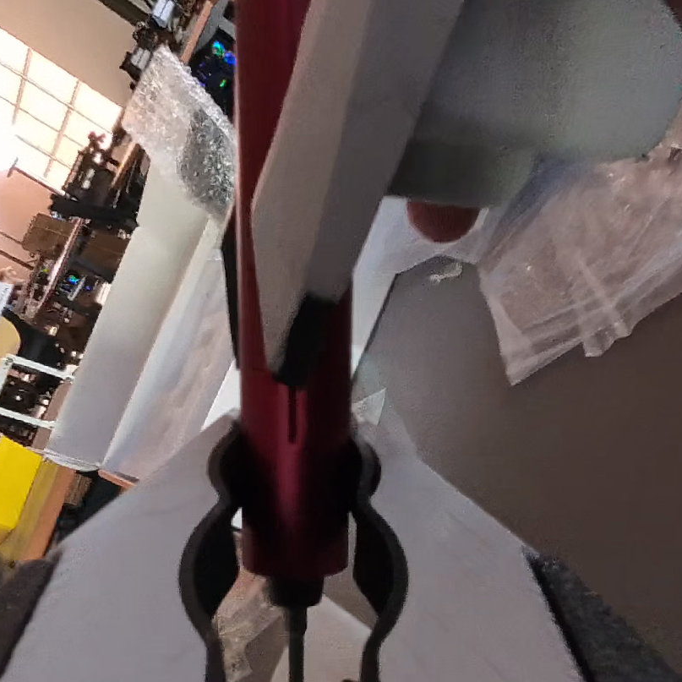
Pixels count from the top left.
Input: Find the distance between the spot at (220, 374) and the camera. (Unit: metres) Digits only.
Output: 0.525
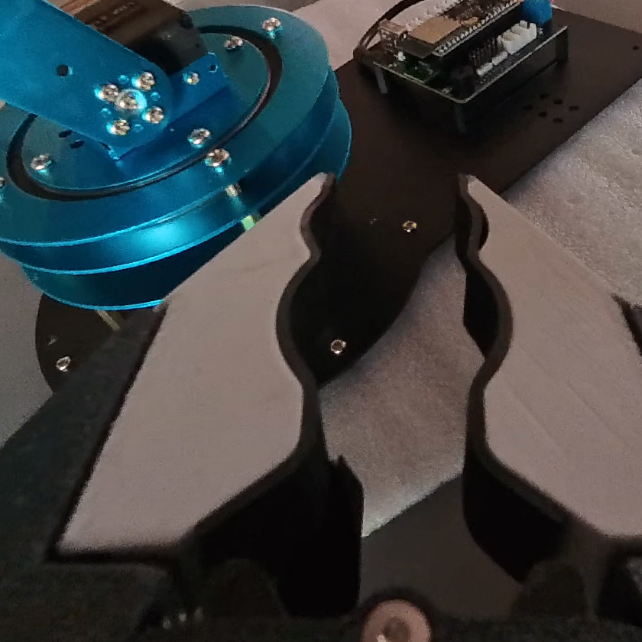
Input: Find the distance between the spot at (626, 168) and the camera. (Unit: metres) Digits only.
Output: 0.219
